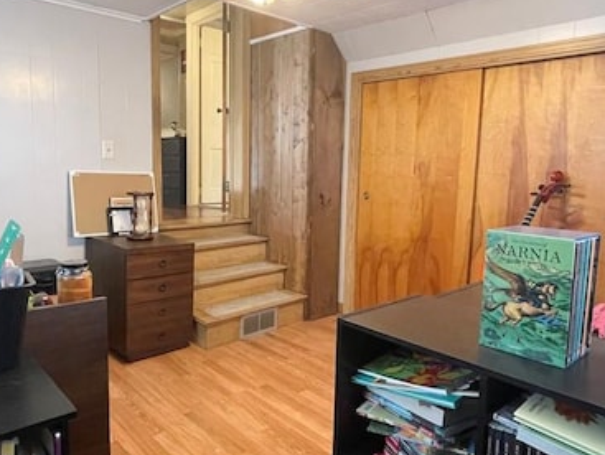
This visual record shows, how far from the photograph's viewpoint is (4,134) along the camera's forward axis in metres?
2.73

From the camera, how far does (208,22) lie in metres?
4.72

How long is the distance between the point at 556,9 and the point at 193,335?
2.89 meters

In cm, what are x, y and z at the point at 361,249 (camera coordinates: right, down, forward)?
(47, 17, 368)

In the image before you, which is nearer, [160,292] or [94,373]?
[94,373]

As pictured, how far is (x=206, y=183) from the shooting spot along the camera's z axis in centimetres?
522

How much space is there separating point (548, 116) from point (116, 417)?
9.16 feet

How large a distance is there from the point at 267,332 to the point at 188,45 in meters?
3.18

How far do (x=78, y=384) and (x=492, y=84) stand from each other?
271 centimetres

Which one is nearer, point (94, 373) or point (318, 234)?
point (94, 373)

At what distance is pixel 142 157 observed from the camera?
3339 mm

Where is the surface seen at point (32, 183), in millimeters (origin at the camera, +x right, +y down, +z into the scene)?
(-1721, -281, 2874)

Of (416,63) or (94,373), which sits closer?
(94,373)

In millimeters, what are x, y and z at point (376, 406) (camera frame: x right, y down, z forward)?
(167, 405, 1061)

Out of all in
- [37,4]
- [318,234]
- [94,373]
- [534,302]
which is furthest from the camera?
[318,234]

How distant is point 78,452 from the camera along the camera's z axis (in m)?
1.34

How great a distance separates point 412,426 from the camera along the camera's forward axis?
994mm

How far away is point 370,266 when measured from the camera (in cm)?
364

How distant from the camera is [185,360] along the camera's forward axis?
9.37 feet

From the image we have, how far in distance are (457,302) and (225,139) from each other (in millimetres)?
3392

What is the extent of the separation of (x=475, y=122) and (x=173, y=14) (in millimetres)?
3284

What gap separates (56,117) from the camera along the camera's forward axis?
291 centimetres

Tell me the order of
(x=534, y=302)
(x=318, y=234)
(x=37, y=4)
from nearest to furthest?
(x=534, y=302), (x=37, y=4), (x=318, y=234)
